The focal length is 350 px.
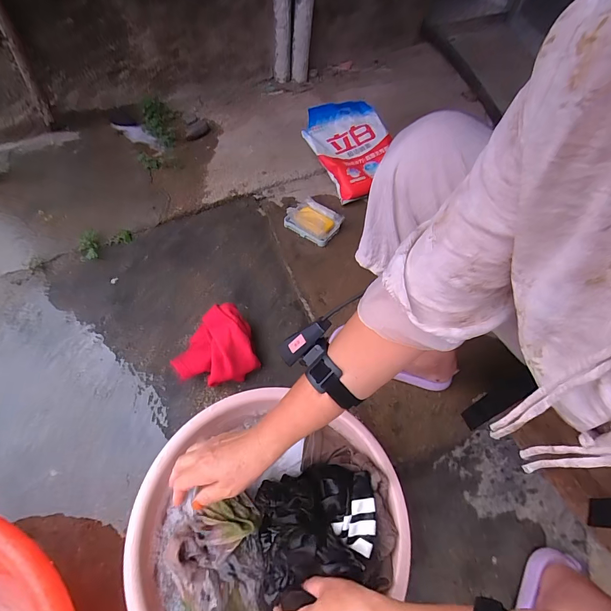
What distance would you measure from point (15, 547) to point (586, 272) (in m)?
0.591

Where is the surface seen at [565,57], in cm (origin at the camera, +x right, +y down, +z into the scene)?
(13.1, -12.5, 17.5)

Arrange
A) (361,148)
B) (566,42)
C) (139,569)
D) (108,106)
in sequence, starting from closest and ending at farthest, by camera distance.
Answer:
(566,42)
(139,569)
(361,148)
(108,106)

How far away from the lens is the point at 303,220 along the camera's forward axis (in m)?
0.882

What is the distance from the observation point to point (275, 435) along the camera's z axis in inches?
15.35

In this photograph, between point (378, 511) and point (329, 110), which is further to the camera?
point (329, 110)

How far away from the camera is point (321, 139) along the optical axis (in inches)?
42.91

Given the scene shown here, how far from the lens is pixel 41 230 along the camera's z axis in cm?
85.5

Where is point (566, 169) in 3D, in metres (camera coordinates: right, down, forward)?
(0.145, -0.076, 0.194)

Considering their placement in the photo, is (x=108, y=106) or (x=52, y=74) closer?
(x=52, y=74)

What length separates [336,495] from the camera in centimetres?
45.0

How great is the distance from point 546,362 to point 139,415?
643 millimetres

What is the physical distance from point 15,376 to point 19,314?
0.508 feet

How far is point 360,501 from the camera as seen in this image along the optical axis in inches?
17.50

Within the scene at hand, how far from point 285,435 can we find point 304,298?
453 mm

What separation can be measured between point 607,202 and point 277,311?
0.650 meters

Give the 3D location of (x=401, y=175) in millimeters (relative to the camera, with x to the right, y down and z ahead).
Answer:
(104, -140, 374)

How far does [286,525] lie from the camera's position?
435 millimetres

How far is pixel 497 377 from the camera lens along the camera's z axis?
0.674 metres

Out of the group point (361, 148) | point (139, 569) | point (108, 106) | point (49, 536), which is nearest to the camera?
point (139, 569)

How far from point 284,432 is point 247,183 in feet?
2.696

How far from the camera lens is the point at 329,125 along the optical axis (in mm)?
1100
